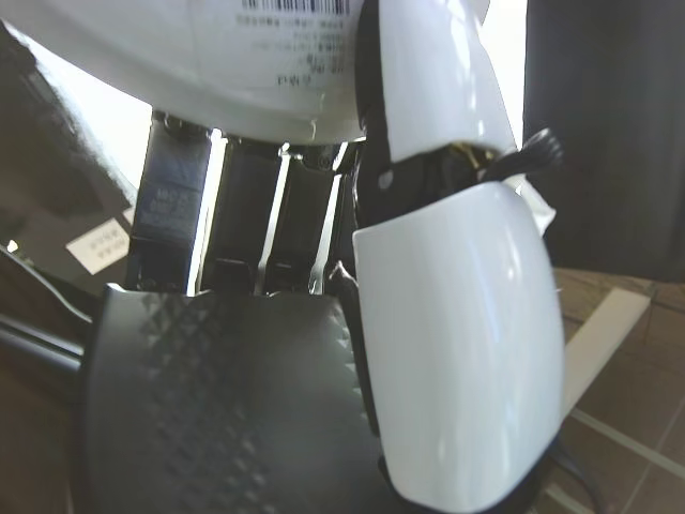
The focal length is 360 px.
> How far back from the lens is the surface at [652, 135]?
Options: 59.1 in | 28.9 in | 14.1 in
28.9 in
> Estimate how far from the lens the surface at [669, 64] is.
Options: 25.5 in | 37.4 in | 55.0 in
25.5 in
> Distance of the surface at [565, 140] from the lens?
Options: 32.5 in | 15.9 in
32.5 in
